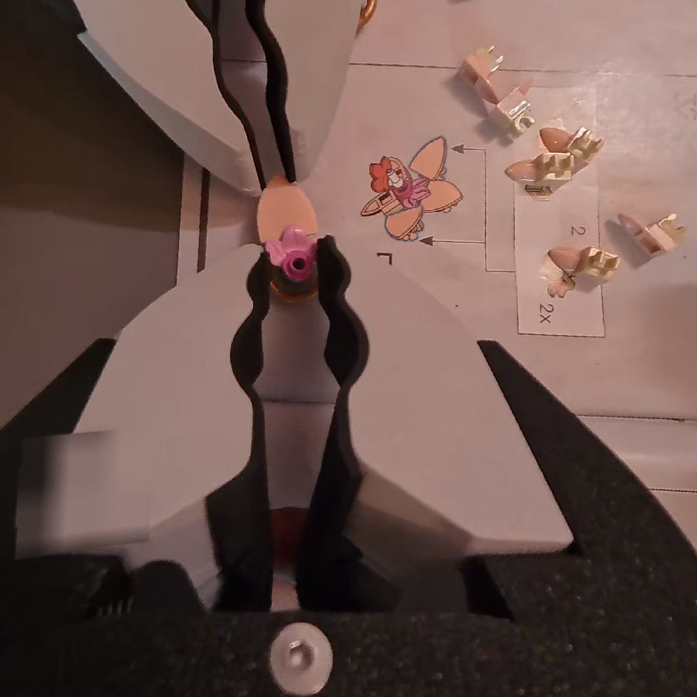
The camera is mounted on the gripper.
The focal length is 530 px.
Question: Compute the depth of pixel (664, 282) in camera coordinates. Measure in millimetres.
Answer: 159mm

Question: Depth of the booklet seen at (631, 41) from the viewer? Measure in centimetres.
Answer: 15.9cm

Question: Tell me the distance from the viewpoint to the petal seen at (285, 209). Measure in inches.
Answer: 5.6in

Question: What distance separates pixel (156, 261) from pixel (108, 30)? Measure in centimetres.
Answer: 6.4cm

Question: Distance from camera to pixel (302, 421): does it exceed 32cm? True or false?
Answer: false

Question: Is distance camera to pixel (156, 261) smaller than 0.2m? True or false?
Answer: true

